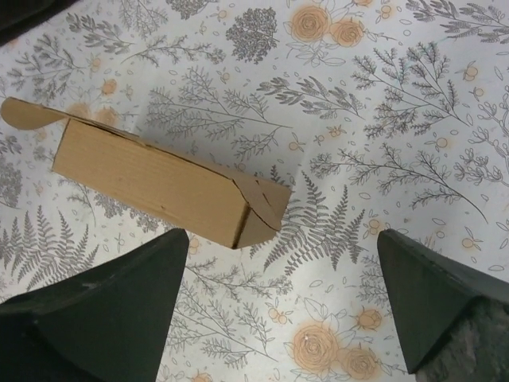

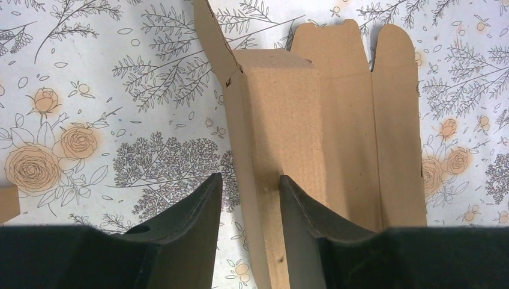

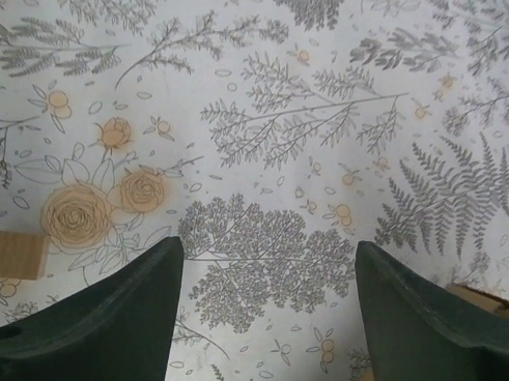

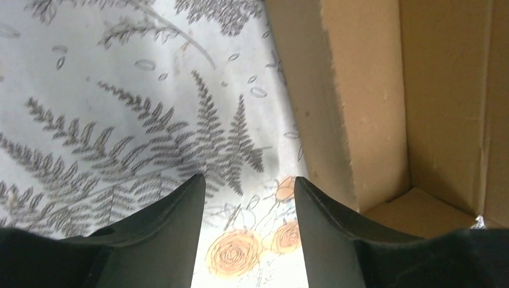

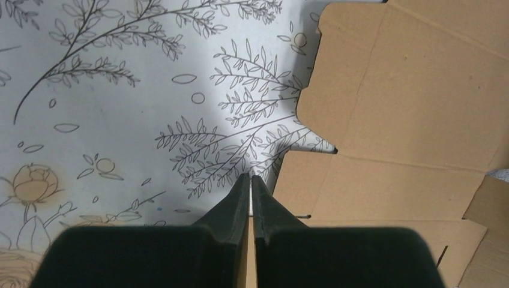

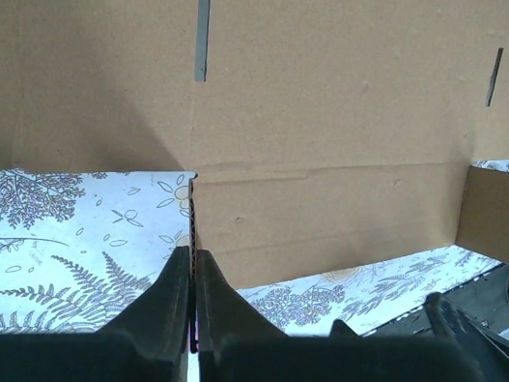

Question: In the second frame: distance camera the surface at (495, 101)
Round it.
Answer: 28 cm.

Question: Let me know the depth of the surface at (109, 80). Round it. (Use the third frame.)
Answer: 28 cm.

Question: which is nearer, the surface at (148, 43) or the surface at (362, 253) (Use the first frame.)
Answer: The surface at (362, 253).

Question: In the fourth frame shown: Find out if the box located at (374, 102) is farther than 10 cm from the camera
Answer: Yes.

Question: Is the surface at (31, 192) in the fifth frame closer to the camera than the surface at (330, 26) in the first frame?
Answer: Yes.

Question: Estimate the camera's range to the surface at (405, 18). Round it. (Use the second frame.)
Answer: 25 cm.

